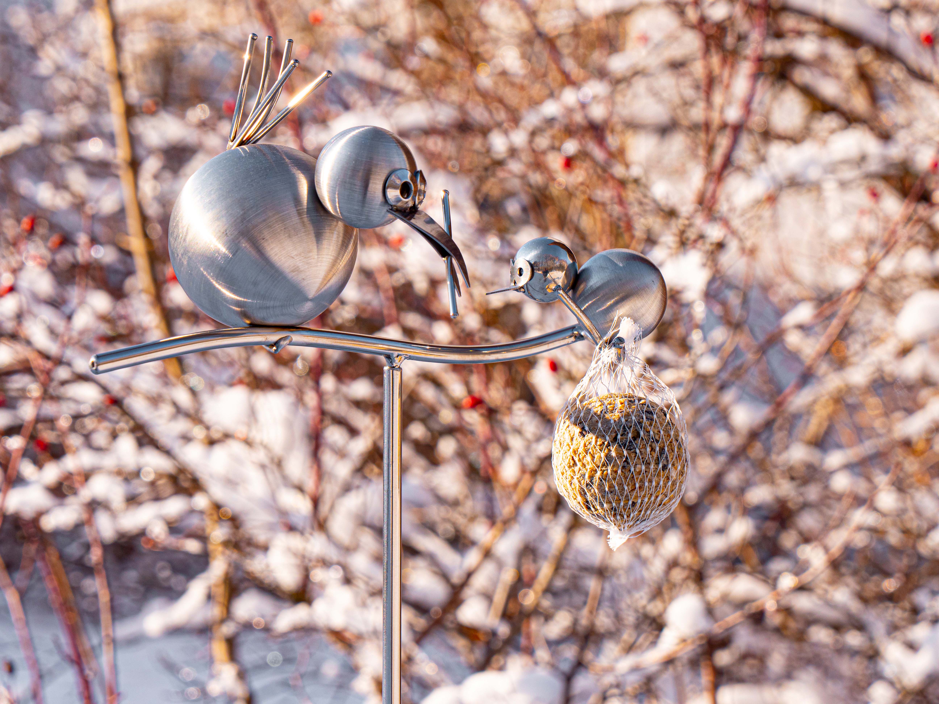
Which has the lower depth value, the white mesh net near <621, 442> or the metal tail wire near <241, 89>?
metal tail wire

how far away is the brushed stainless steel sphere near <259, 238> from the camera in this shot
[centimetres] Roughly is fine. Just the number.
34

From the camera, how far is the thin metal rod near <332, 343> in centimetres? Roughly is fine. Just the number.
36

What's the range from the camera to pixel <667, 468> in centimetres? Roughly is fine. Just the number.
43

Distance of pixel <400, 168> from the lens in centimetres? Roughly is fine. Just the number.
34

